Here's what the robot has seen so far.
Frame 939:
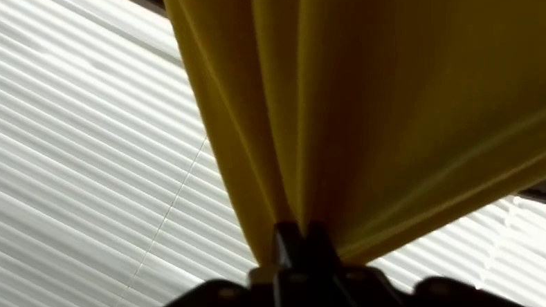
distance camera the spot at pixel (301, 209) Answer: 16.7 cm
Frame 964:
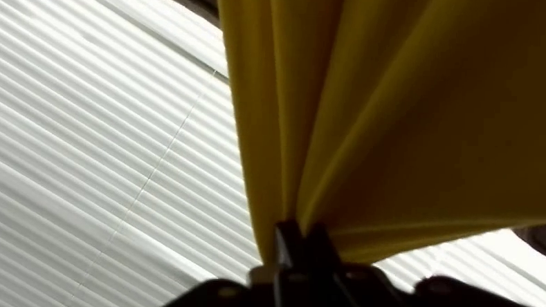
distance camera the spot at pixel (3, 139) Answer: 76.5 cm
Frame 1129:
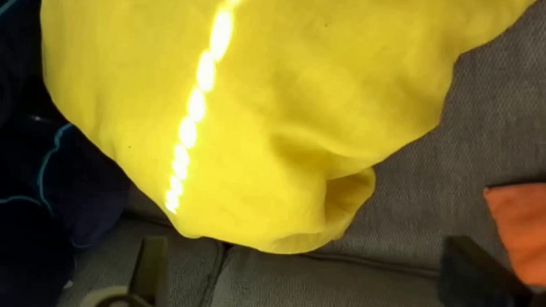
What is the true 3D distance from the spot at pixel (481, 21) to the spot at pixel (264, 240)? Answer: 18.4 cm
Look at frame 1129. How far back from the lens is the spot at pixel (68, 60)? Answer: 39.3 cm
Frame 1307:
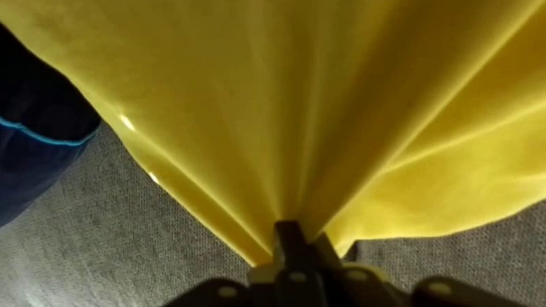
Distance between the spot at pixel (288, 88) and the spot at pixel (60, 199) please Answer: 40.5 cm
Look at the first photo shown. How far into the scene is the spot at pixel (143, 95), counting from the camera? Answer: 79.9 cm
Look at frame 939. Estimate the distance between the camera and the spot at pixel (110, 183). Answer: 77.3 cm
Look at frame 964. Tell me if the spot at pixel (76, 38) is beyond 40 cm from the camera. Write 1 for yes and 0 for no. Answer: 1
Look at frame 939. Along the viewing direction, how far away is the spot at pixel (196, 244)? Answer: 77.6 cm
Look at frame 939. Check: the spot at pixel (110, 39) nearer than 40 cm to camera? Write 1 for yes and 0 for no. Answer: 0
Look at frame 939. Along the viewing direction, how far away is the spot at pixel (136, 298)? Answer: 75.1 cm
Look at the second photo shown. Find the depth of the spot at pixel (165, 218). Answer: 80.2 cm
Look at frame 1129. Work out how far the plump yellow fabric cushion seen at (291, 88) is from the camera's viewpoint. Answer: 27.3 cm
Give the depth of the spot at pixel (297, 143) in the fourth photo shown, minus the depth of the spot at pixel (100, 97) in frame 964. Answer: -64.5 cm
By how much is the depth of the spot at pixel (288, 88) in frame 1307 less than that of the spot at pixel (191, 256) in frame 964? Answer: 64.1 cm
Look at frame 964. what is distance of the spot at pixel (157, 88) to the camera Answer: 82.7 cm
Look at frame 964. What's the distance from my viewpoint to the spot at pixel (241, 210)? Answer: 82.9 cm
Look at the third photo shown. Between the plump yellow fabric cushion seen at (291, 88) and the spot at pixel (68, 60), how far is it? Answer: 21.3 cm
